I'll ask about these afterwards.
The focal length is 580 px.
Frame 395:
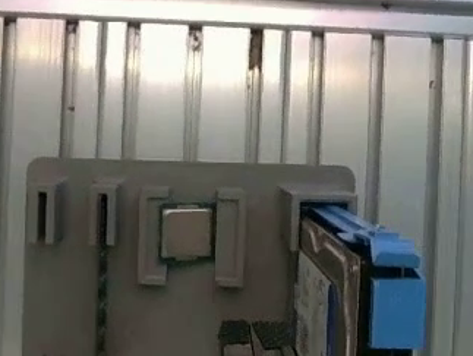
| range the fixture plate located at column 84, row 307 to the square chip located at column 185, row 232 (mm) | 80 |
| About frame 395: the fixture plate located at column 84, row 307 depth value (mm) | 369 |
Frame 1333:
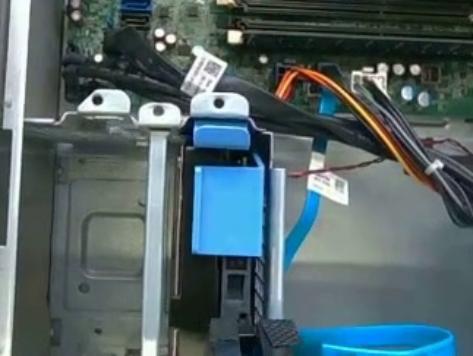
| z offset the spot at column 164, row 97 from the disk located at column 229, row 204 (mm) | 81 |
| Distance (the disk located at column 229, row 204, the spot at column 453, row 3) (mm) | 215 |
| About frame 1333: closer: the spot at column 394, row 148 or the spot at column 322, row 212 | spot at column 394, row 148 |
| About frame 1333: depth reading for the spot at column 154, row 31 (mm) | 308 |
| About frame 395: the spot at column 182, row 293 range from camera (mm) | 372 |
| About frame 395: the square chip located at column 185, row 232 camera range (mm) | 361 |
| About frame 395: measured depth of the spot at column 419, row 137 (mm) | 385 |
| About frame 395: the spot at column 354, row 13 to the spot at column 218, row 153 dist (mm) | 128 |
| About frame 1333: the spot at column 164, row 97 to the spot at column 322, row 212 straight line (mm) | 129 |
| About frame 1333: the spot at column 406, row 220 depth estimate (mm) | 343 |
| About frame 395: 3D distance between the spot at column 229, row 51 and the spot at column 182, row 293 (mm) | 157 |
